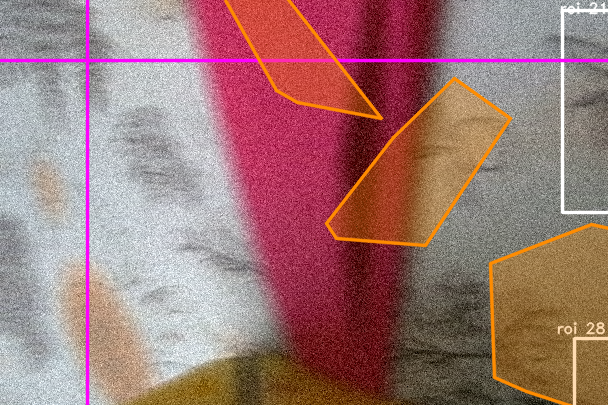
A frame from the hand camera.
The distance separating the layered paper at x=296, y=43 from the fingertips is 0.058 m.
